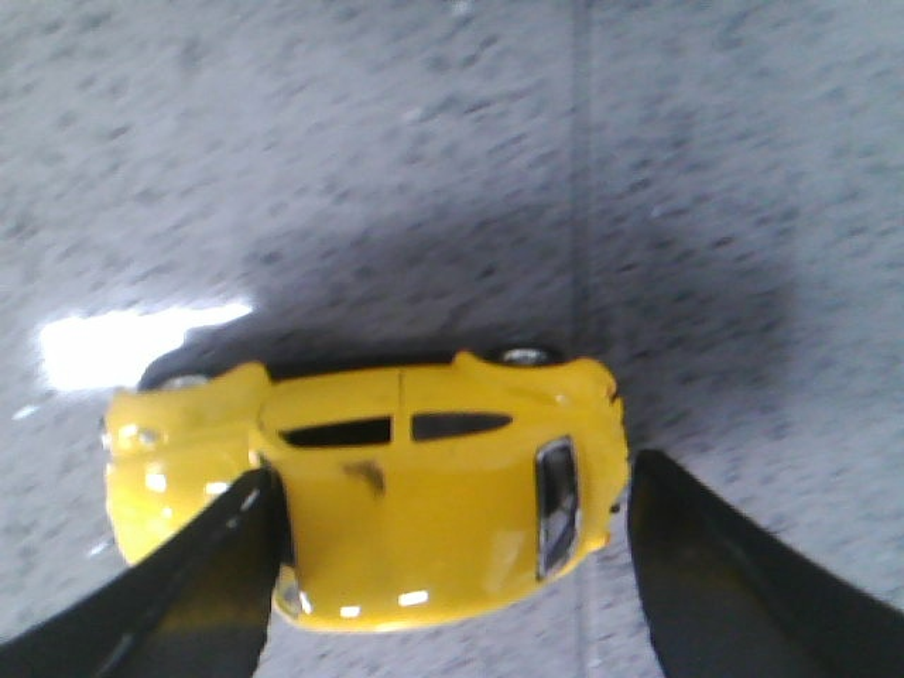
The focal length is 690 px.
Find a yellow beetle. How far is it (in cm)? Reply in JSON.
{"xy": [454, 486], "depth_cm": 11.1}
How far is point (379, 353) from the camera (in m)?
0.15
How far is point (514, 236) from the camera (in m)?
0.15
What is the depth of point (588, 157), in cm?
14.4
